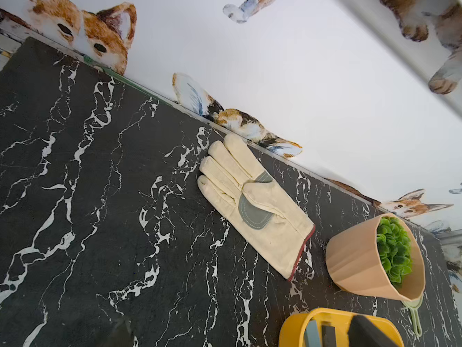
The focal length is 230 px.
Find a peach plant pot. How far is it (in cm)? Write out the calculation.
Position in the image: (356, 270)
Opposite edges: (336, 284), (418, 247)
Span in pixels = √((418 - 336)² + (284 - 247)²) = 90 px
Actual span ≈ 16.6 cm
Depth = focal length × actual span / span in pixels = 230 × 16.6 / 90 = 42.4 cm
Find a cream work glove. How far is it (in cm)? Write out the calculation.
Position in the image: (239, 188)
Opposite edges: (208, 150), (299, 257)
Span in pixels = √((299 - 208)² + (257 - 150)²) = 140 px
Actual span ≈ 24.3 cm
Depth = focal length × actual span / span in pixels = 230 × 24.3 / 140 = 39.9 cm
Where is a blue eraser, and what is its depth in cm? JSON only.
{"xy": [313, 342], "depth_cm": 38.1}
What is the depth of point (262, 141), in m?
0.499
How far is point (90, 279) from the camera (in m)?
0.272
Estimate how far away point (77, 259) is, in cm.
27.2
